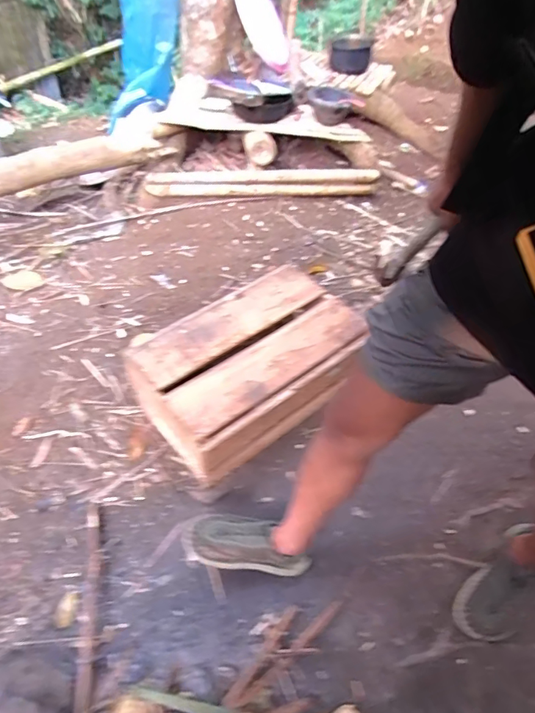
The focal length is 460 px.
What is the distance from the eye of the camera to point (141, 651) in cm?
84.7

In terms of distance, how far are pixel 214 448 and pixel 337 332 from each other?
0.443m

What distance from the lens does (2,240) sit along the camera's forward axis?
1.767 meters

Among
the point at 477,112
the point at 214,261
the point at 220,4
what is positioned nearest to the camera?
the point at 477,112

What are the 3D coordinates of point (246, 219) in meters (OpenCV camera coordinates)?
(-0.088, -0.545, 1.846)

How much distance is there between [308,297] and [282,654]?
83.9 cm

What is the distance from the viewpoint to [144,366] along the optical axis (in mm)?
1070

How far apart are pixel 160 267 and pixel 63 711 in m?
1.297

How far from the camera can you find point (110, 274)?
1.613 meters

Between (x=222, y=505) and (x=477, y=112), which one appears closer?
(x=477, y=112)

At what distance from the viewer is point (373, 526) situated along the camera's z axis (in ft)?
3.462

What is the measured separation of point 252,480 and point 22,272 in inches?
45.59

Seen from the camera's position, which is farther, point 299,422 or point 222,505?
point 299,422

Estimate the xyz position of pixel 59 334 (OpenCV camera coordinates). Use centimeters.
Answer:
(-64.7, -6.8, 139.7)

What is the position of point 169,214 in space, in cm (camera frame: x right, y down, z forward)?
(-39.7, -56.9, 184.6)

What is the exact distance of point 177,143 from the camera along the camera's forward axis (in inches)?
74.79

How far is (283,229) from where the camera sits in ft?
5.982

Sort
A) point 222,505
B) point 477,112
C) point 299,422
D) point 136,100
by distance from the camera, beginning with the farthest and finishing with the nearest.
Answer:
1. point 136,100
2. point 299,422
3. point 222,505
4. point 477,112

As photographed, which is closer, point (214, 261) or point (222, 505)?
point (222, 505)

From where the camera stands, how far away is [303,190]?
1.926 m

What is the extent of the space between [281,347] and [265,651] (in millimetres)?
653

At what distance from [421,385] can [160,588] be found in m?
0.701

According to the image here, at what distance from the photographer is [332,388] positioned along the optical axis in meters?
1.249
